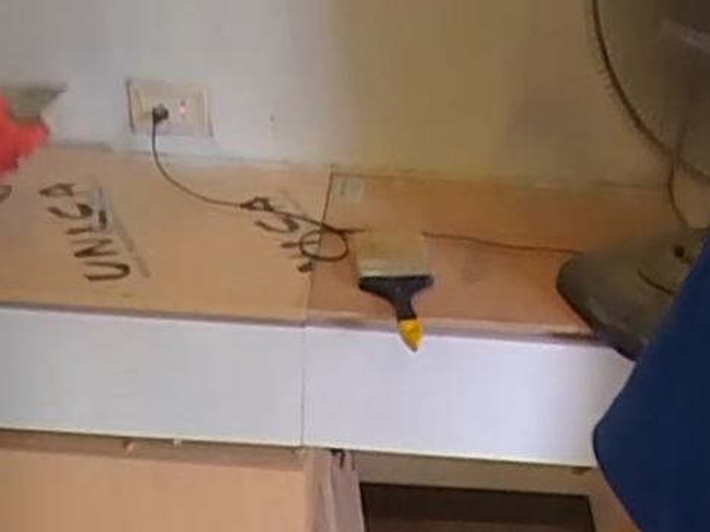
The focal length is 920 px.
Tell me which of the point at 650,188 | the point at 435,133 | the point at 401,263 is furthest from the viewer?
the point at 650,188

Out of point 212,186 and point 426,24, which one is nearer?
point 426,24

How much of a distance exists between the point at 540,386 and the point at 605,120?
0.495 meters

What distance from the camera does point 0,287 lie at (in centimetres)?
118.4

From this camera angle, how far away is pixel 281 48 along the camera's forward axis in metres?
1.113

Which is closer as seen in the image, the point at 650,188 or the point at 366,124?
the point at 366,124

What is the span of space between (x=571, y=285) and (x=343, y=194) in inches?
16.61

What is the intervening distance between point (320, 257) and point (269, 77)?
0.822 feet

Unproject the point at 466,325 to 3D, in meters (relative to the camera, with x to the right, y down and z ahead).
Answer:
(0.142, 0.076, 1.165)

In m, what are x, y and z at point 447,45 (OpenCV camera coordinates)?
(0.129, -0.308, 1.272)

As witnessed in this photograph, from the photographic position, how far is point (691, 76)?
984 millimetres

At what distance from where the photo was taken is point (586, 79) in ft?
4.662

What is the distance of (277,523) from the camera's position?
1416 mm

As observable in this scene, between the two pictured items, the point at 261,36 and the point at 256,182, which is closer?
the point at 261,36

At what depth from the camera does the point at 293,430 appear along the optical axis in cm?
126.2

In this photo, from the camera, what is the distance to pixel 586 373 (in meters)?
1.189

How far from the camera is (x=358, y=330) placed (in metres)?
1.170

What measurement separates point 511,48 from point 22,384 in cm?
83.4

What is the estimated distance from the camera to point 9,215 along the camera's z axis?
4.337 feet

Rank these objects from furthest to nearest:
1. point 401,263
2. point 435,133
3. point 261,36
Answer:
point 435,133 → point 401,263 → point 261,36

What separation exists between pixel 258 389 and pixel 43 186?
465 mm

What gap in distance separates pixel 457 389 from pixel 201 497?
433 millimetres

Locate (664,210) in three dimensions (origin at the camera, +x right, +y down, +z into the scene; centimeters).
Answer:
(52.4, -9.4, 152.9)
